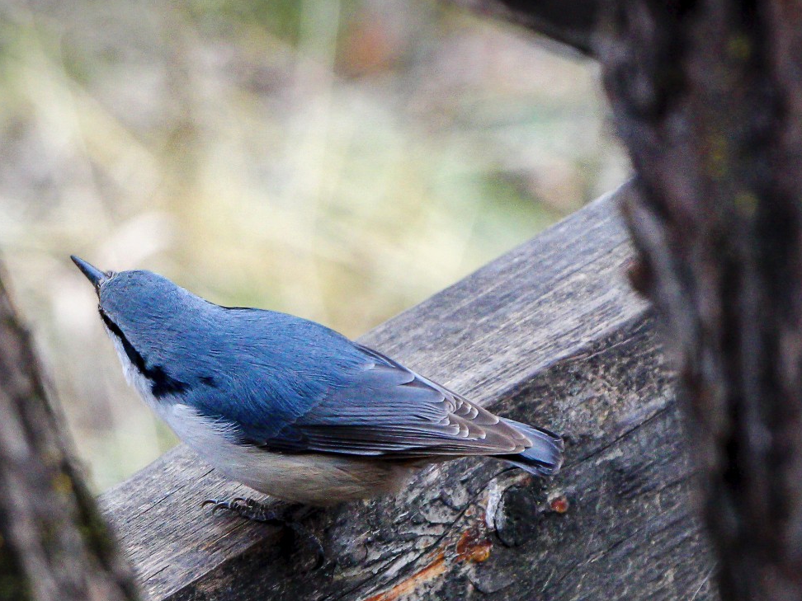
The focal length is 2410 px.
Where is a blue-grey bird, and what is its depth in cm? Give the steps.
Position in the image: (294, 398)
Edges: (99, 313), (552, 472)
Span in pixels = √((552 − 99)² + (472 − 313)²) = 480 px
True span ≈ 12.3 cm
Distance from the camera = focal length × true span / span in pixels = 2410 × 12.3 / 480 = 61.8 cm
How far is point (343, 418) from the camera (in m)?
0.61
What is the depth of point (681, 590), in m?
0.48
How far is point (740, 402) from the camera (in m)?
0.32
